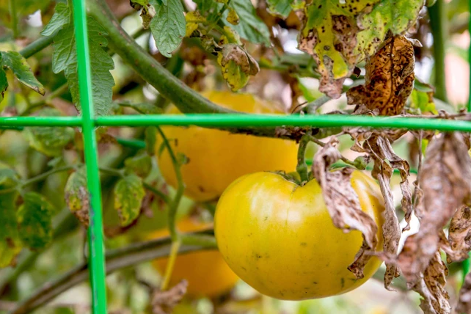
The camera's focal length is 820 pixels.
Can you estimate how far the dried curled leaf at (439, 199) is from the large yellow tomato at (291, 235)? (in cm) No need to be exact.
I get 9 cm.
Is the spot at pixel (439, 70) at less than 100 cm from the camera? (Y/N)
Y.
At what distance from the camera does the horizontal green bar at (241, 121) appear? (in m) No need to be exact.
The depth is 0.38 m.
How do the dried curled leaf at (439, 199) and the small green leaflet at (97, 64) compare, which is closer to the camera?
The dried curled leaf, by the look of it.
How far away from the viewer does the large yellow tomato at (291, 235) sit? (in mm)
444 mm, roughly.
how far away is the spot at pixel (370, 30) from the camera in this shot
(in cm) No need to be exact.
The camera is 45 cm from the spot at pixel (370, 30).
